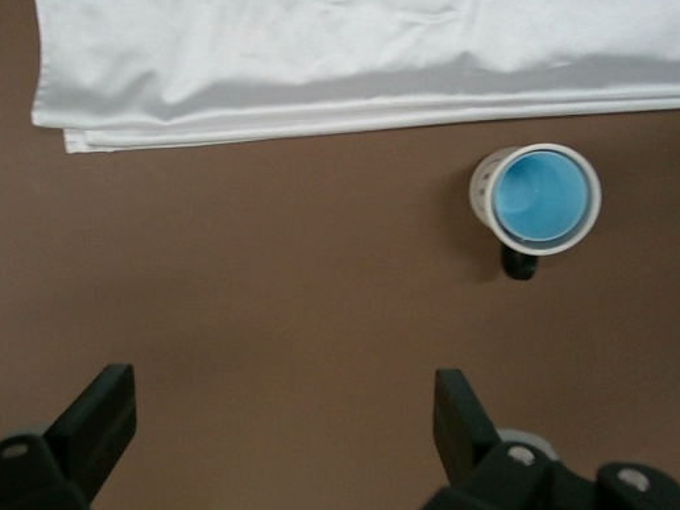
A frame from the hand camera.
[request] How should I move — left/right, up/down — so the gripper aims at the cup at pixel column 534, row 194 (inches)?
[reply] right 8.7 / up 1.5
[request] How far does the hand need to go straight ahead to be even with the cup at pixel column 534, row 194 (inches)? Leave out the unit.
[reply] 13.3
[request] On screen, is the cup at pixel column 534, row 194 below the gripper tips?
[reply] no
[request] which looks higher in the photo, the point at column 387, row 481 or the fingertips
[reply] the fingertips
